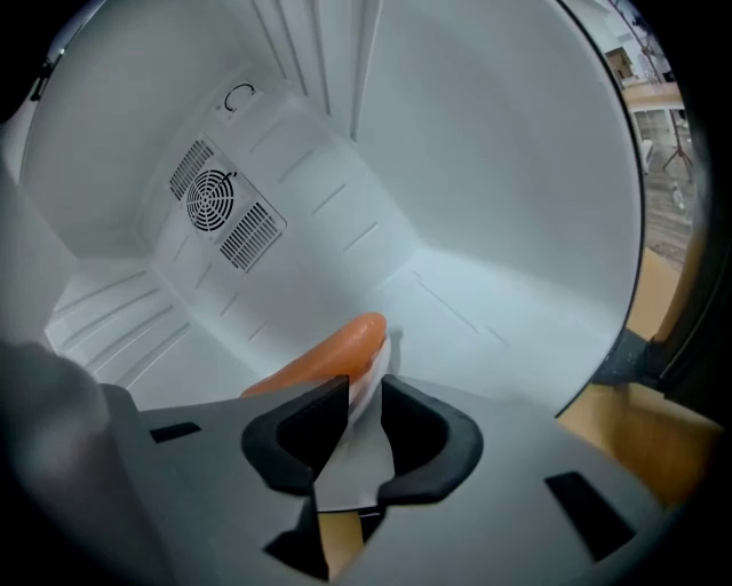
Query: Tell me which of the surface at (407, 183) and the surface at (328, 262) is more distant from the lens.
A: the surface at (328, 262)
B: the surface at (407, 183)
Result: A
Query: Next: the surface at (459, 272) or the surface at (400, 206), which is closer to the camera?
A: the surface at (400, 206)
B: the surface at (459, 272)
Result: B
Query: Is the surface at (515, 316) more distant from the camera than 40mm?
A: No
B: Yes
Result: B
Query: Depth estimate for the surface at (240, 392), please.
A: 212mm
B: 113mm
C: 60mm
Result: A
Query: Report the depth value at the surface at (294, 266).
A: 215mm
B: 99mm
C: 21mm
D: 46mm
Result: A
